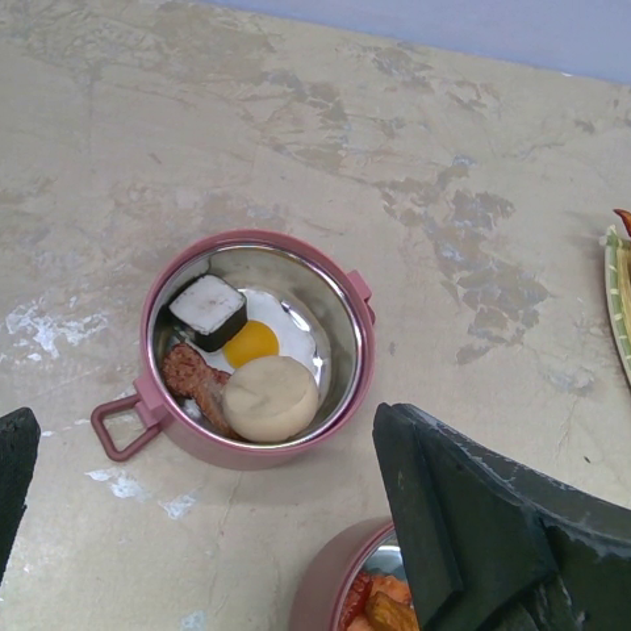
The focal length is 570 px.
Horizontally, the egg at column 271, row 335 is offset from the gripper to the right.
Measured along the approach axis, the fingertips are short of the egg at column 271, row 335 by 177 mm.
